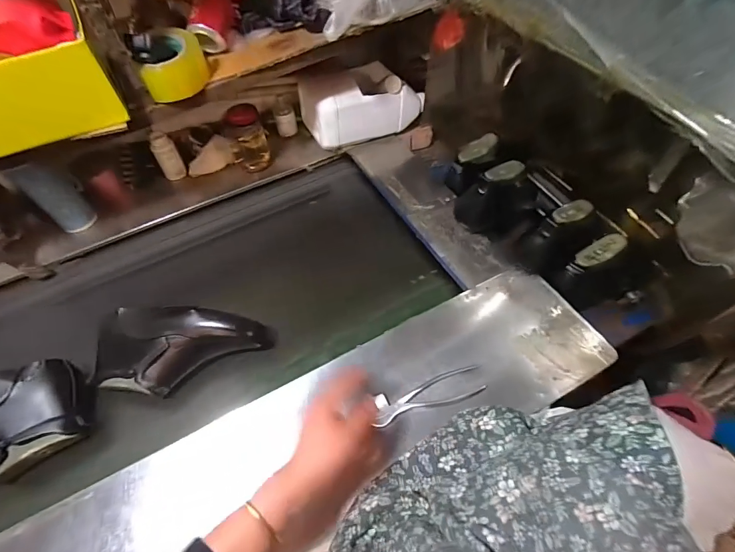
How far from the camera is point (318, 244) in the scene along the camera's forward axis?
858 mm

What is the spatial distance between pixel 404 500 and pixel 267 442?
0.720 ft

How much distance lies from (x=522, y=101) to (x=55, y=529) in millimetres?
1056

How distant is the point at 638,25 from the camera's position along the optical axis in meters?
0.474

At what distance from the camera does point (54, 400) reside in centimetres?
60.5

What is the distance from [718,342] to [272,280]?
1.236 m

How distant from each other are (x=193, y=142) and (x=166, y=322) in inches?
19.22

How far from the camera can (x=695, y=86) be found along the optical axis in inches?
17.84

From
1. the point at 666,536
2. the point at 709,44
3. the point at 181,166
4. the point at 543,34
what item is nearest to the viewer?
the point at 666,536

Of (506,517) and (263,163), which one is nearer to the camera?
(506,517)

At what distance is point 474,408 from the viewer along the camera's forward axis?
55.7 centimetres

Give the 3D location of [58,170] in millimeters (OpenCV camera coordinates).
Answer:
(-625, -213, 753)

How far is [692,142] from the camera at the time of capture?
1.619 feet

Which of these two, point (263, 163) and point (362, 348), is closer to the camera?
point (362, 348)

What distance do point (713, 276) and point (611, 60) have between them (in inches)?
19.43

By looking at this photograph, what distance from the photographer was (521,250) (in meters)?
0.719

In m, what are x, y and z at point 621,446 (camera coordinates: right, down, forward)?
(0.265, 0.178, 0.388)

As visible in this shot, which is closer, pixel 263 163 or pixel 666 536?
pixel 666 536

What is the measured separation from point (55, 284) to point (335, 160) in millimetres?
659

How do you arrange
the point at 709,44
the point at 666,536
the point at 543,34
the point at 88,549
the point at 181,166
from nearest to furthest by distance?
the point at 666,536 → the point at 709,44 → the point at 88,549 → the point at 543,34 → the point at 181,166

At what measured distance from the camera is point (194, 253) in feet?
2.727

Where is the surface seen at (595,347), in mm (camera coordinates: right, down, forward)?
(375, 118, 613)

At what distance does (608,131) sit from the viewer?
2.301 ft
